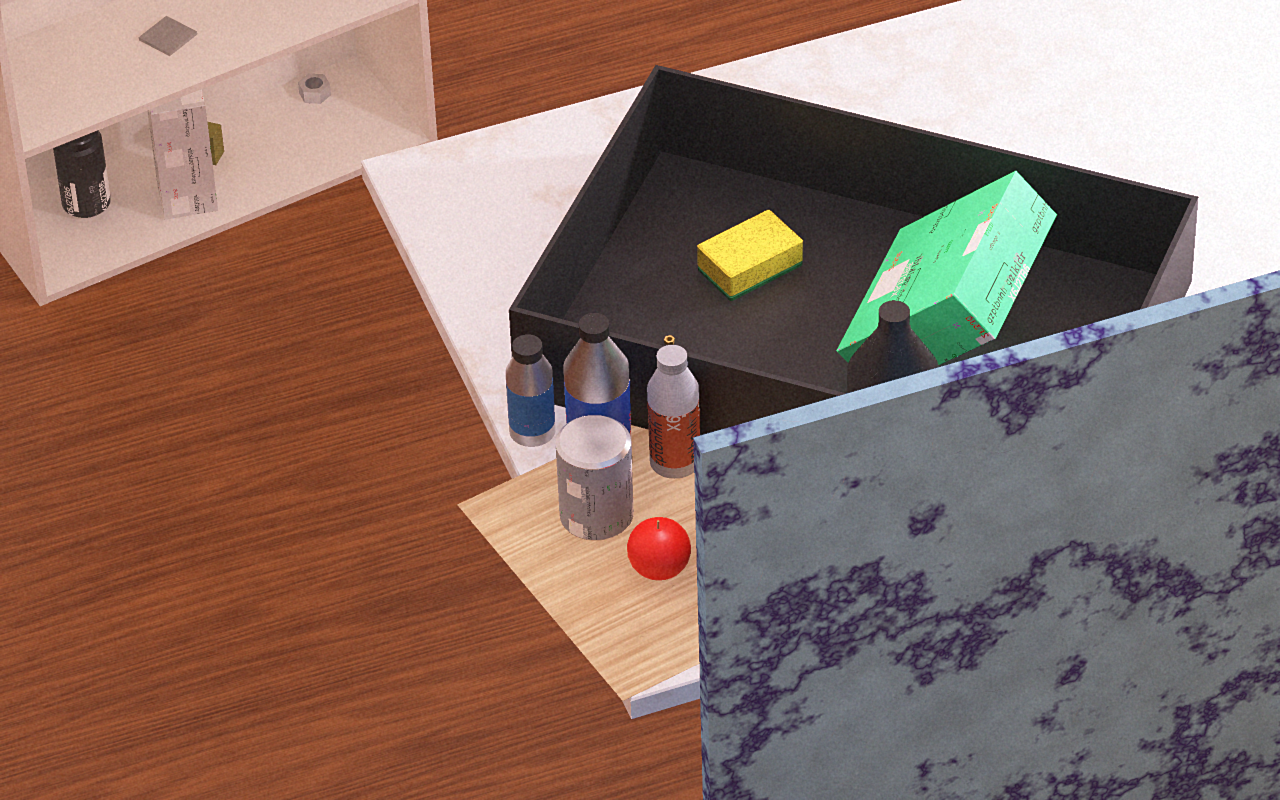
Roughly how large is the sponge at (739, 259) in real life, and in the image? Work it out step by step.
Real span ≈ 10.5 cm
Edges: (705, 277), (794, 233)
Apparent span = √((794 - 705)² + (277 - 233)²) = 99 px
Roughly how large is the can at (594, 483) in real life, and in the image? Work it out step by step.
Real span ≈ 12.6 cm
Edges: (592, 415), (597, 540)
Apparent span = √((597 - 592)² + (540 - 415)²) = 125 px
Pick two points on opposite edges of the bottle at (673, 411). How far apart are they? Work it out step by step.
Real span ≈ 5.0 cm
Edges: (648, 412), (698, 411)
Apparent span = √((698 - 648)² + (412 - 411)²) = 50 px
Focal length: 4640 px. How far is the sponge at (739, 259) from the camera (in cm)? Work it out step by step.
Distance from the camera = focal length · real span / apparent span = 4640 · 10.5 / 99 = 492.1 cm
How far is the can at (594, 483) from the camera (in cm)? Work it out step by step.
Distance from the camera = focal length · real span / apparent span = 4640 · 12.6 / 125 = 467.7 cm
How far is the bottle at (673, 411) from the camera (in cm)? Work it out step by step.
Distance from the camera = focal length · real span / apparent span = 4640 · 5.0 / 50 = 464.0 cm
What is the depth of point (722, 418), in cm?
466.1
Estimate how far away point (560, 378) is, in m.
4.713
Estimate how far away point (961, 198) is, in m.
4.780
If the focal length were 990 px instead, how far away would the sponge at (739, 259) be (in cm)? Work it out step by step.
Distance from the camera = focal length · real span / apparent span = 990 · 10.5 / 99 = 105.0 cm
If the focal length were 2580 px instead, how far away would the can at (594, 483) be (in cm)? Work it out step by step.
Distance from the camera = focal length · real span / apparent span = 2580 · 12.6 / 125 = 260.1 cm
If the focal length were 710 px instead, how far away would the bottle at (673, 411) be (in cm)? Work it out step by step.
Distance from the camera = focal length · real span / apparent span = 710 · 5.0 / 50 = 71.0 cm
